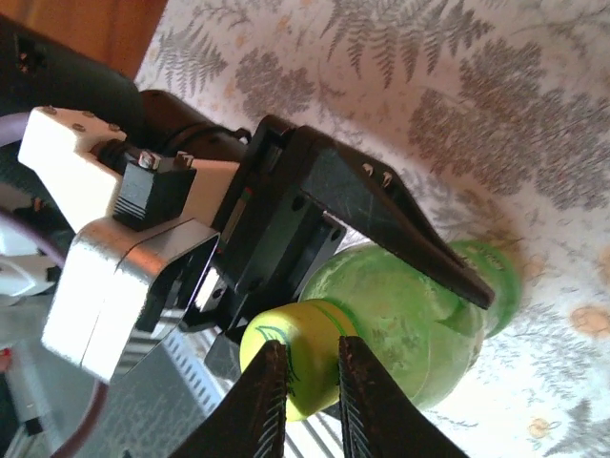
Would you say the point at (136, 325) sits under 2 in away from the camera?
no
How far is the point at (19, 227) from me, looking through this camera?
Close to 7.7 in.
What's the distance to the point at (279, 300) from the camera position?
7.2 in or so.
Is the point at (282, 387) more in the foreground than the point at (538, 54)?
yes
